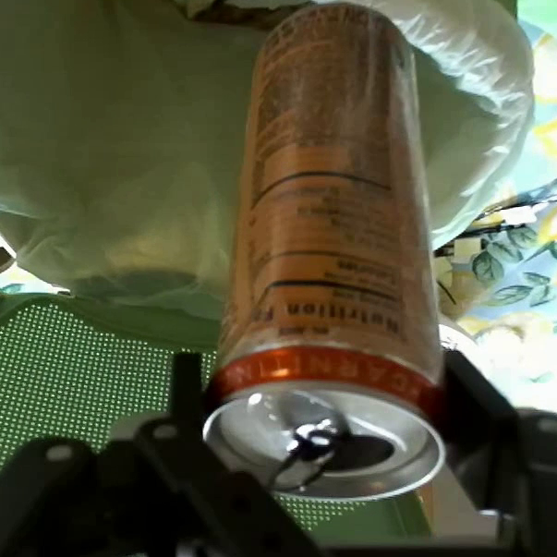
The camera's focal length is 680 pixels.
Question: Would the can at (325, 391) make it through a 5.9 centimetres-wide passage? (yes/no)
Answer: Yes

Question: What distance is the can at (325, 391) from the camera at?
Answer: 13.4 centimetres

